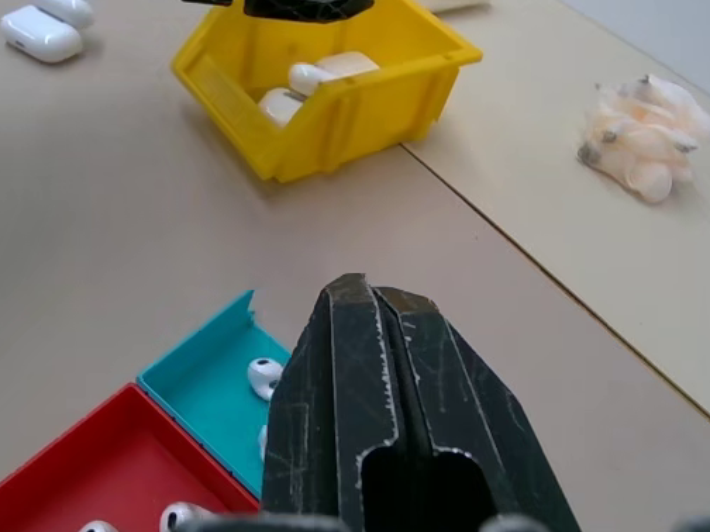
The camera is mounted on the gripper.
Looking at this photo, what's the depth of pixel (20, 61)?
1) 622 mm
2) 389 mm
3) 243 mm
2) 389 mm
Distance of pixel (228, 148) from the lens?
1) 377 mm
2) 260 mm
1) 377 mm
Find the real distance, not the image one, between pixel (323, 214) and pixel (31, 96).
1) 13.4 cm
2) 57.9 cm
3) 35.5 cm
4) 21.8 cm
4) 21.8 cm
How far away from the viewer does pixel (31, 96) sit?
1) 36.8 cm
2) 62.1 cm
1) 36.8 cm
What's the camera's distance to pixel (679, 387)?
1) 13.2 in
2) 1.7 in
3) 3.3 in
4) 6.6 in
1) 13.2 in
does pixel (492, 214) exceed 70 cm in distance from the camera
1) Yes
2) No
2) No
